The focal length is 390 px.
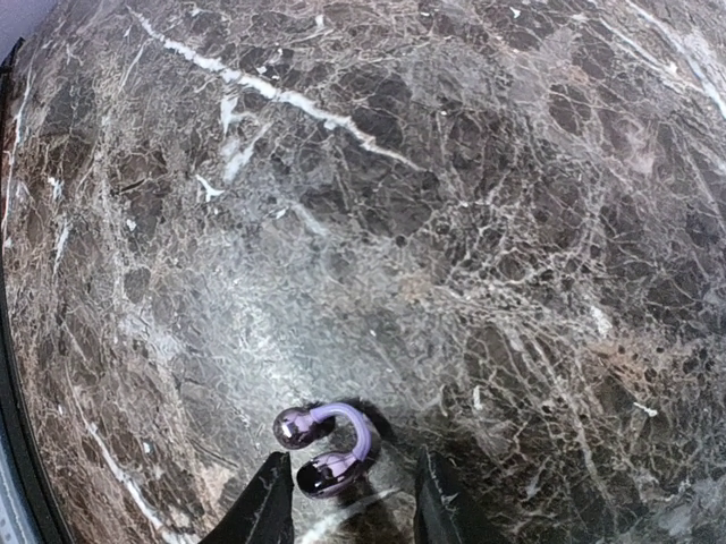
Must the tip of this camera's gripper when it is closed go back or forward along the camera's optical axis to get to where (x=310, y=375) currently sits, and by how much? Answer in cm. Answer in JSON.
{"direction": "forward", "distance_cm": 2.1}

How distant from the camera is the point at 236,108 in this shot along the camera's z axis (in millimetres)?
147

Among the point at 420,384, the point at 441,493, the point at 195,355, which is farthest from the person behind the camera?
the point at 195,355

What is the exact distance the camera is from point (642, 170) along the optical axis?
9.3 cm

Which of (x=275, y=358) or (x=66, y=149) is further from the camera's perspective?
(x=66, y=149)

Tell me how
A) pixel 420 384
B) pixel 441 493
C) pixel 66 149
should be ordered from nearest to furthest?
1. pixel 441 493
2. pixel 420 384
3. pixel 66 149

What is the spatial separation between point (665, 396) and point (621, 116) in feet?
0.28

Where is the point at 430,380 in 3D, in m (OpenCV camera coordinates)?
(0.022, 0.030, 0.103)

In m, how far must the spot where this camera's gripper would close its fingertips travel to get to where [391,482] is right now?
0.01

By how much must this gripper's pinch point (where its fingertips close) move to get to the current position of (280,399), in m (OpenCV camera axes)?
(-0.023, -0.012, 0.023)

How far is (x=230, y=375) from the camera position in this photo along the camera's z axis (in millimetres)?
123

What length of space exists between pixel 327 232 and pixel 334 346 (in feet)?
0.12

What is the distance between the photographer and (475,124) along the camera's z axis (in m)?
0.11

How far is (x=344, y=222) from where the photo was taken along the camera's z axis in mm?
121

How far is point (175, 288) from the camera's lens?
138 millimetres

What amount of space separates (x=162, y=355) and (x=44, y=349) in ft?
0.33

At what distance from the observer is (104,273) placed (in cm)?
15.5

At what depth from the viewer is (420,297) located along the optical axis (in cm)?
10.9

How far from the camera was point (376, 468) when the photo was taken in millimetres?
103

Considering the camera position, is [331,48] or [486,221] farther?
[331,48]

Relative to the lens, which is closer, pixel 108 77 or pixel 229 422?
pixel 229 422

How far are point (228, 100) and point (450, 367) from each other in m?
0.14

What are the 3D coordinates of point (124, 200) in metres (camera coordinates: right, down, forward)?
(-0.107, -0.034, 0.160)

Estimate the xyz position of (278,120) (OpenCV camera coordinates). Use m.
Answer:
(-0.028, -0.058, 0.138)

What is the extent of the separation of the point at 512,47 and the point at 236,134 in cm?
11.0

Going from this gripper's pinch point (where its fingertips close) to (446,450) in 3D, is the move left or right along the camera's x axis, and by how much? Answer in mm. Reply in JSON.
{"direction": "right", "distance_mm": 26}
